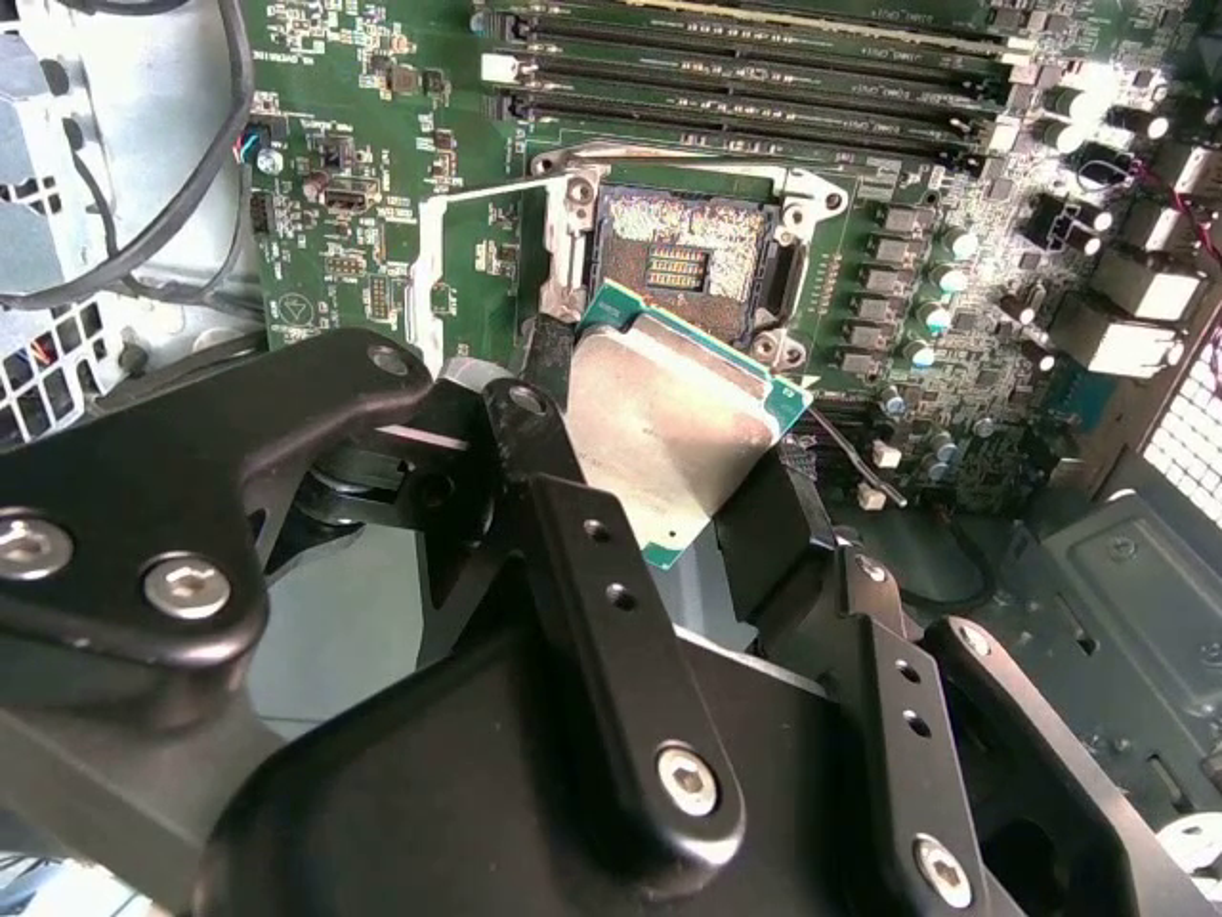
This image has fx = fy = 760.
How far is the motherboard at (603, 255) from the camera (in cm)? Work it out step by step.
Physical size: about 30.6 cm
Edges: (262, 255), (1201, 255)
Size in pixels = 1201 - 262 = 939 px
Depth = focal length * physical size / size in pixels = 760 * 30.6 / 939 = 24.8 cm
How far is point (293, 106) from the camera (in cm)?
23.1
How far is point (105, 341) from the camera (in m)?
0.278
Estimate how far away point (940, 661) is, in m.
0.109
